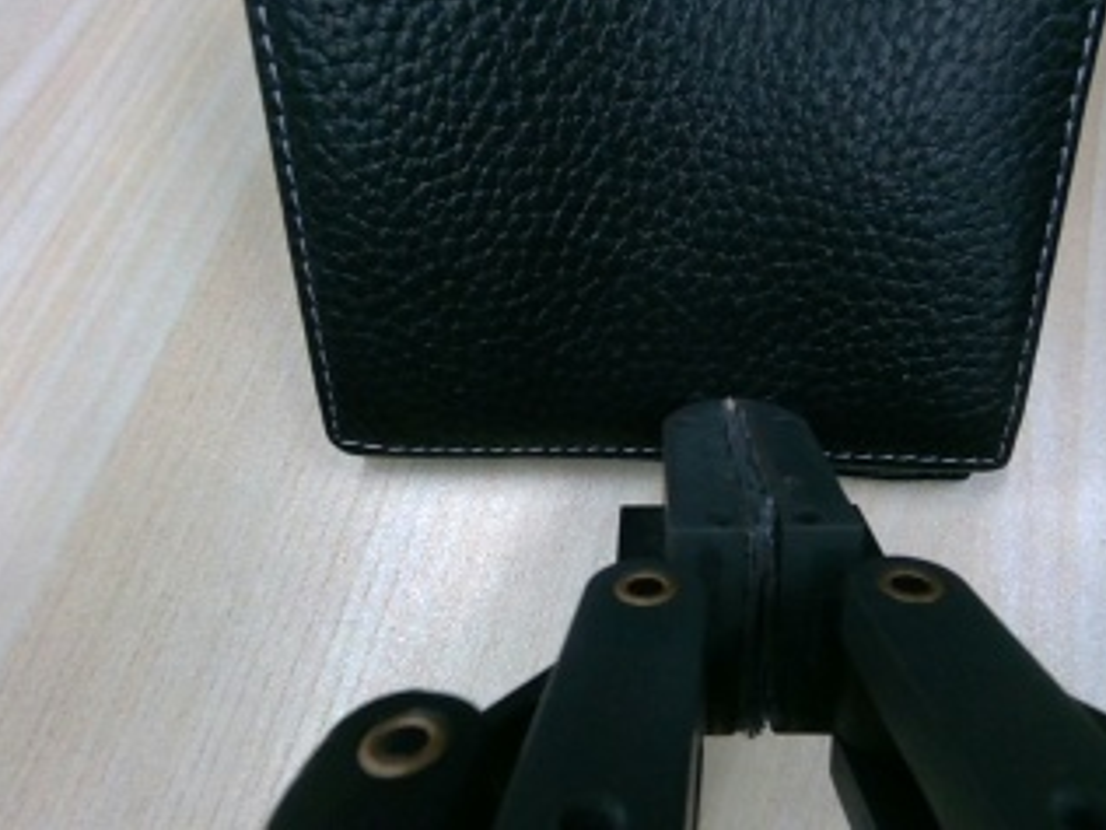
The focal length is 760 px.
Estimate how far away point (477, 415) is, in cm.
11.1
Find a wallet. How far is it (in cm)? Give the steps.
Position in the image: (656, 201)
Endpoints: (288, 232), (1058, 232)
Size in the image = 1058 − 288 = 770 px
Physical size ≈ 9.6 cm
Distance = focal length × physical size / size in the image = 760 × 9.6 / 770 = 9.5 cm
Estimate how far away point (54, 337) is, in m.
0.121
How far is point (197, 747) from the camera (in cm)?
10.4
